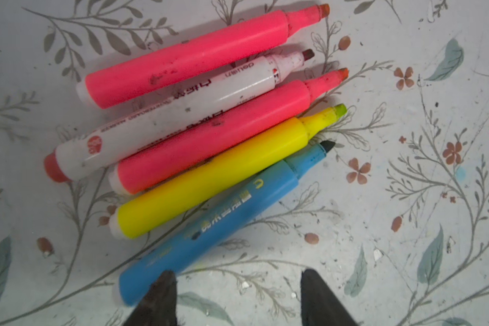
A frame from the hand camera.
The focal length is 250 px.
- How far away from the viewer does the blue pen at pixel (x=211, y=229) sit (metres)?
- 0.118 m
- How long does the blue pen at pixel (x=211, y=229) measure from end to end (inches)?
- 4.7 in
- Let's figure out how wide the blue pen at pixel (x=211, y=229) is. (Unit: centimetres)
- 1.4 cm
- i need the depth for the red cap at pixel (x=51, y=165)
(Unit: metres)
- 0.107 m
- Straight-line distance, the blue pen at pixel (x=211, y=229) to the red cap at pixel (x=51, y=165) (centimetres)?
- 7.2 cm
